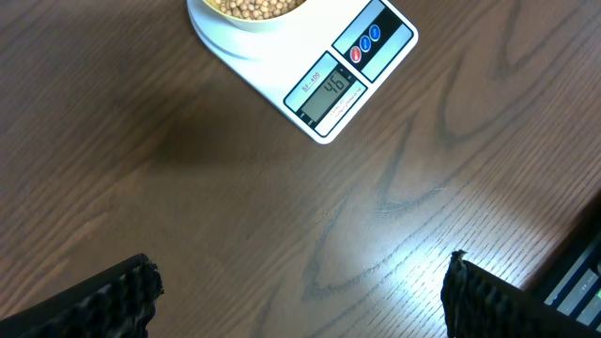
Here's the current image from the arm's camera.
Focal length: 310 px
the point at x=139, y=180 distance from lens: 31.3cm
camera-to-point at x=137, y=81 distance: 31.8cm
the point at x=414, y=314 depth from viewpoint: 30.6cm
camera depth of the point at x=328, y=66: 29.8cm
